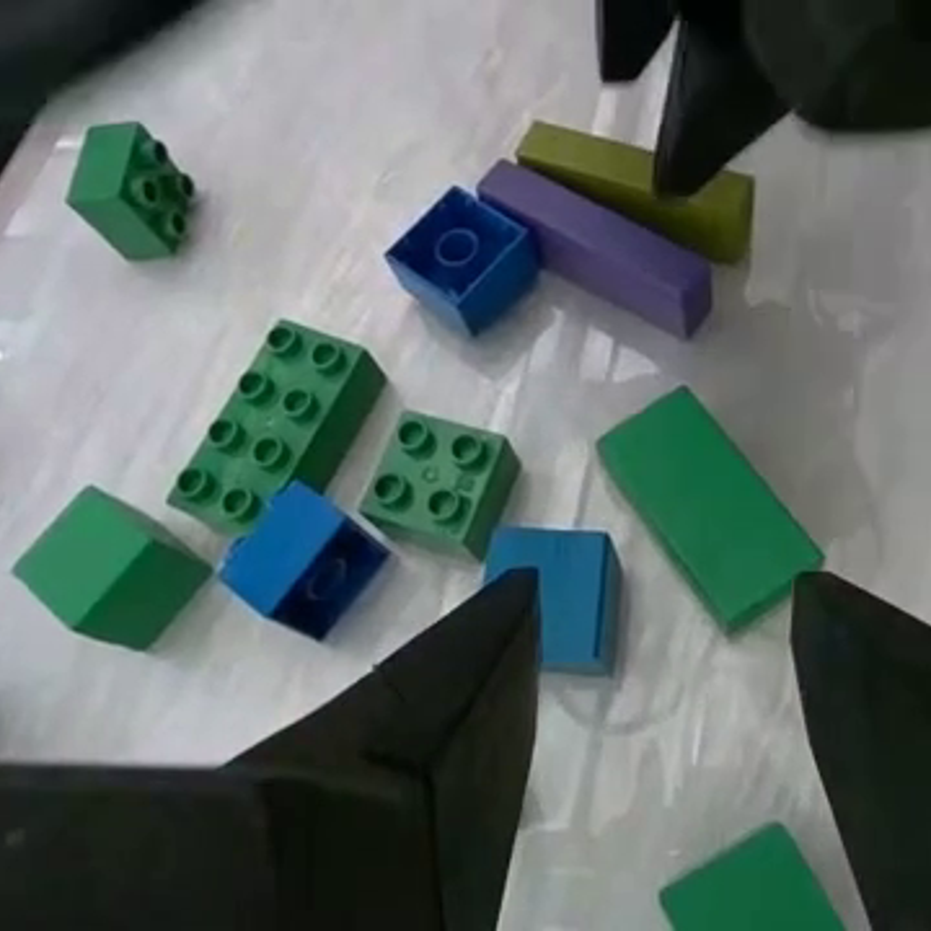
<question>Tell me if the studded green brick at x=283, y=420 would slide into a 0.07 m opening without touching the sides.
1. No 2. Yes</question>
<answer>2</answer>
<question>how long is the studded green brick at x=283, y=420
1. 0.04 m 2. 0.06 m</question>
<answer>2</answer>
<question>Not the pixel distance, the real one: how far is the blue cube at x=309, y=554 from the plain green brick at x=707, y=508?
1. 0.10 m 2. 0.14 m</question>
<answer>1</answer>
